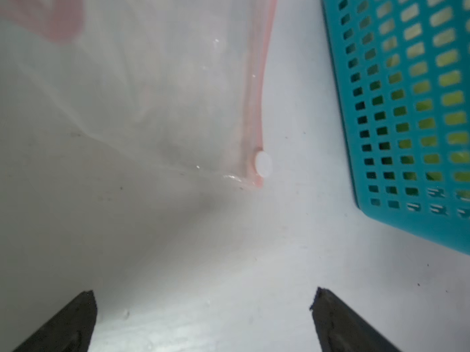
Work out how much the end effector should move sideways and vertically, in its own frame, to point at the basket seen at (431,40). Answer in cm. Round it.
The in-plane displacement from the gripper axis to the basket seen at (431,40) amounts to 13 cm right and 9 cm up.
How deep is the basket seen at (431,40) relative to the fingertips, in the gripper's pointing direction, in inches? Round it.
The forward offset of the basket seen at (431,40) from the gripper's fingertips along the approach axis is 3 in.
